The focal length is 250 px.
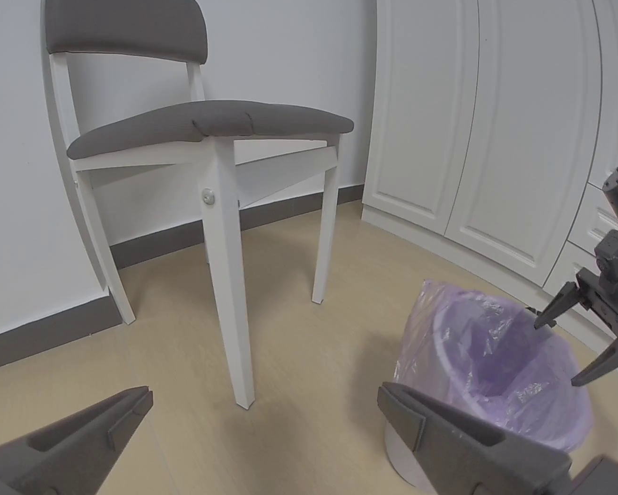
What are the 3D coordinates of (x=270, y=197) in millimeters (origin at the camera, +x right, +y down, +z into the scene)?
(-158, -215, 1029)

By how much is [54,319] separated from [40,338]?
69mm

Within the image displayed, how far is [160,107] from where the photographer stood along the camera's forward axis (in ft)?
1.959

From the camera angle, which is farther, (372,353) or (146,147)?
(372,353)

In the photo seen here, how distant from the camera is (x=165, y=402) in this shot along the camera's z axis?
0.336 m

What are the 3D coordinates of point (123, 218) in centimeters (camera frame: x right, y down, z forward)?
(-57.3, -10.4, 62.9)

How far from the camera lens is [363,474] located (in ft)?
0.940

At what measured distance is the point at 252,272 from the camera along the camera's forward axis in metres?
0.731

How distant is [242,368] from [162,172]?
673 mm

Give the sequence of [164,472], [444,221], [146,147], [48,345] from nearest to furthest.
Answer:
[146,147], [164,472], [48,345], [444,221]

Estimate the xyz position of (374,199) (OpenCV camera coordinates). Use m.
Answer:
(0.291, -0.210, 1.091)

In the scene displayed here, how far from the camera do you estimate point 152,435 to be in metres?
0.277

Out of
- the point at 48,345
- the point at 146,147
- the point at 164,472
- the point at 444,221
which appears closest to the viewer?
the point at 146,147

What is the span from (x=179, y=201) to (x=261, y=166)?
647 mm

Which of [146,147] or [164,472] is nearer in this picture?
[146,147]

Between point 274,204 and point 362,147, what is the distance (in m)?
0.636

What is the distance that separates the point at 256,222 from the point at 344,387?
2.478 feet

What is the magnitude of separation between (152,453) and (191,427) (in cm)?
7.9

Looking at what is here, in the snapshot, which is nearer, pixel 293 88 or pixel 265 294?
pixel 265 294

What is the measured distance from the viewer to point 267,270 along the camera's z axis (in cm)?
74.9

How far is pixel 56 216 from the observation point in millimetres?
310

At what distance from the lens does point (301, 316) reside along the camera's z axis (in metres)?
0.587

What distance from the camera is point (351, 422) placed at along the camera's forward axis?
36.4 cm
